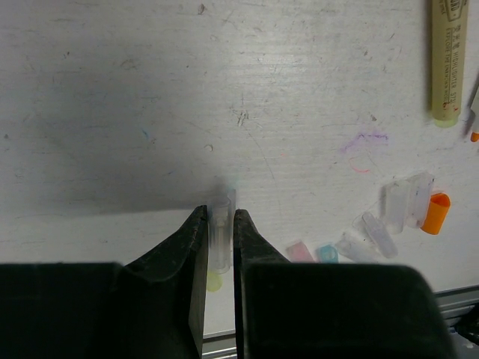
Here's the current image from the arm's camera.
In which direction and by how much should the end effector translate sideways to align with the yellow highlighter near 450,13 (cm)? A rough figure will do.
Should be 9 centimetres to the right.
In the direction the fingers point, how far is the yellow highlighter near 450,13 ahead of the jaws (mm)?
Around 36 millimetres forward.
